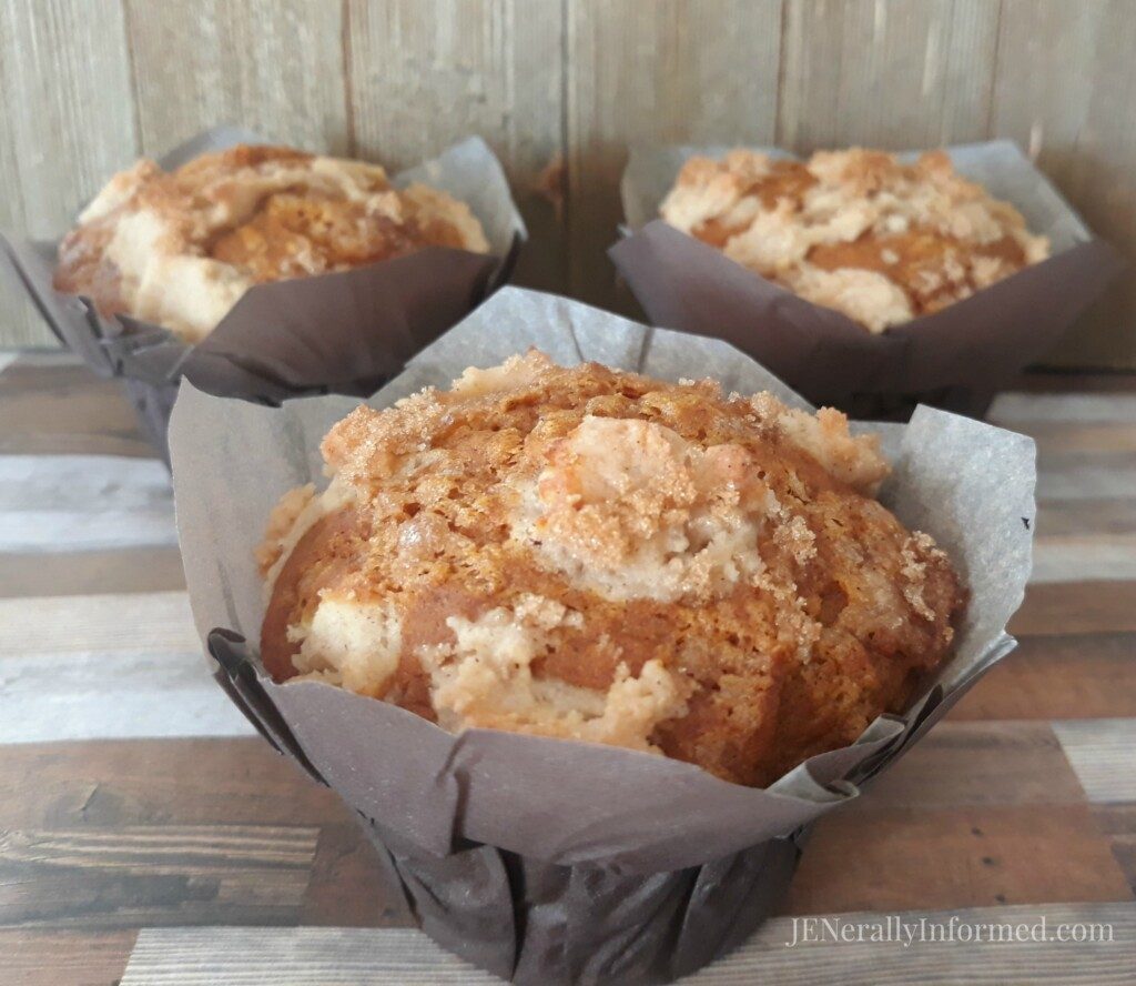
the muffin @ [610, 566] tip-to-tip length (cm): 8.7
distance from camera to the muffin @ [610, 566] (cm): 21.0
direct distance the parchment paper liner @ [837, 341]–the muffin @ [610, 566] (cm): 10.5
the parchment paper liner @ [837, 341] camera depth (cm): 29.9
